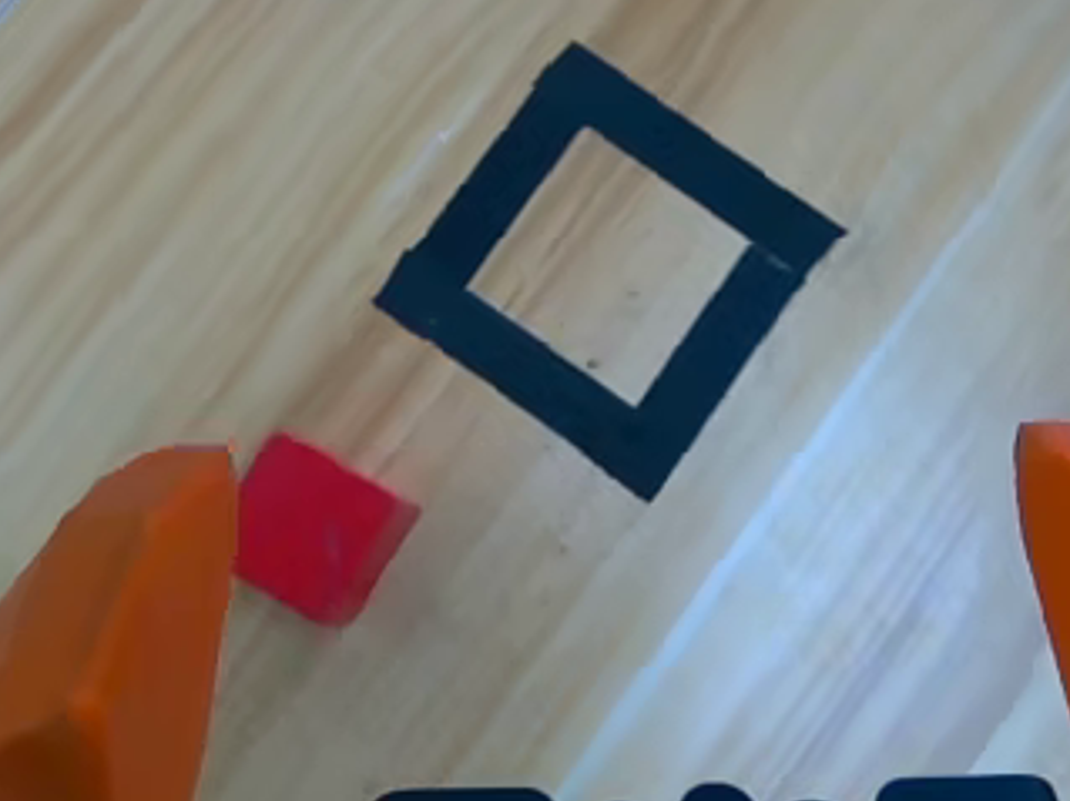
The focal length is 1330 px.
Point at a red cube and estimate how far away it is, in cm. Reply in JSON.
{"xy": [323, 531], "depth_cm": 35.1}
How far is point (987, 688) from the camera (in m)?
0.378
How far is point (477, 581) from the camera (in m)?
0.387
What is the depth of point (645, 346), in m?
0.395
